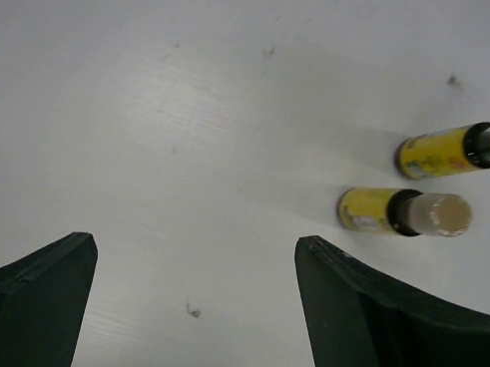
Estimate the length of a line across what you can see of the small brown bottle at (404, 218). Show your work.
Actual size ≈ 3.4 cm
Edge pixels: (404, 235), (405, 190)
Size in the image = √((405 - 404)² + (235 - 190)²) = 45 px
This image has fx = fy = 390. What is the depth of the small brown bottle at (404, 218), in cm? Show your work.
Depth = focal length · actual size / size in the image = 390 · 3.4 / 45 = 29.5 cm
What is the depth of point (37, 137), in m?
0.38
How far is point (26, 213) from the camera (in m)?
0.38
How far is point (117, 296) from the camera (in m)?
0.38
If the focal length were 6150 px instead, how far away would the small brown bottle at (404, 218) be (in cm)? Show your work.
Depth = focal length · actual size / size in the image = 6150 · 3.4 / 45 = 464.7 cm
